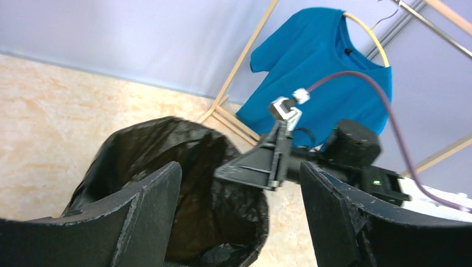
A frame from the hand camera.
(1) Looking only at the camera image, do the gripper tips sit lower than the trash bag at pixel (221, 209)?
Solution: No
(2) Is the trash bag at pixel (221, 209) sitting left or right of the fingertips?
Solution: Left
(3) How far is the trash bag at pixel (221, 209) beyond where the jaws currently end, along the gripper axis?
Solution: Approximately 5.8 cm
